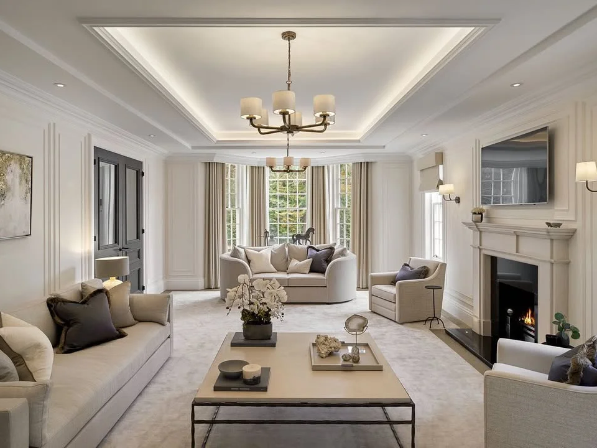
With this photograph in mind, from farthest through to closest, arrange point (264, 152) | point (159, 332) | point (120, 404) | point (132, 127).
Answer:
point (264, 152), point (132, 127), point (159, 332), point (120, 404)

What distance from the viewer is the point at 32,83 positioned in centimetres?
331

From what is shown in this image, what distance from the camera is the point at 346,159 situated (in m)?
7.90

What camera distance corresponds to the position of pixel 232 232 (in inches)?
326

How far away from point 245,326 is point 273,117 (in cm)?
317

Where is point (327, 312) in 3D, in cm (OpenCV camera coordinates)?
(41, 126, 608)

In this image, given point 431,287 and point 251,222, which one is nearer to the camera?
point 431,287

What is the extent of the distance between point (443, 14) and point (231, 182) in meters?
6.17

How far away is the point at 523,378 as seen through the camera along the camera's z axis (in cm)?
216

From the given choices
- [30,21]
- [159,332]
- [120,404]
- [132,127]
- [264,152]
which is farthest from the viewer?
[264,152]

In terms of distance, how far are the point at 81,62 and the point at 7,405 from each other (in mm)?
2254

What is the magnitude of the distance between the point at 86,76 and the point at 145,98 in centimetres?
72

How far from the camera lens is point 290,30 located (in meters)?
2.96

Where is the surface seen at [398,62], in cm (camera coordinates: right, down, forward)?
(85, -137, 364)

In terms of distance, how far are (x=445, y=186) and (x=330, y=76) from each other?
2.48 metres

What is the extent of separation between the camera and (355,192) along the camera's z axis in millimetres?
7878

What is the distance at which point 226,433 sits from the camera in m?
2.69

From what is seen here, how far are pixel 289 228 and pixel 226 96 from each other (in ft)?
14.6

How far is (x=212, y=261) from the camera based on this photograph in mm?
7680

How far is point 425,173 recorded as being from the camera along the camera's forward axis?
6724 millimetres

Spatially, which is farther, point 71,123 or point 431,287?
point 431,287

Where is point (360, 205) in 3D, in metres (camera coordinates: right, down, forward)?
(1.14, -0.35, 7.83)

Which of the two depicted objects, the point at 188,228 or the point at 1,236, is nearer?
the point at 1,236
